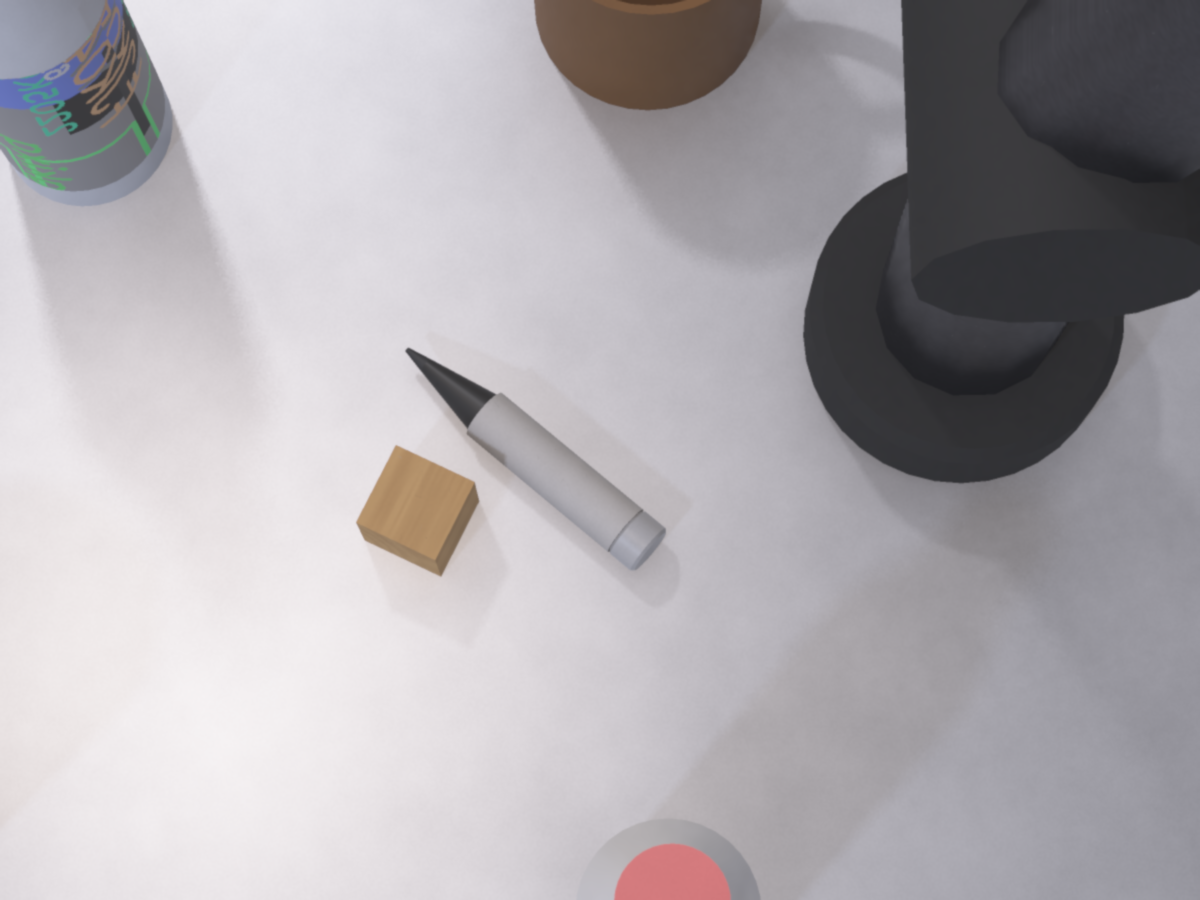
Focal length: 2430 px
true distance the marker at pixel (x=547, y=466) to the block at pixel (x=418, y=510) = 4.5 cm
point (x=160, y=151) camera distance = 82.4 cm
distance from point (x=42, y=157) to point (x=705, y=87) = 22.2 cm
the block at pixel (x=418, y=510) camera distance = 77.2 cm
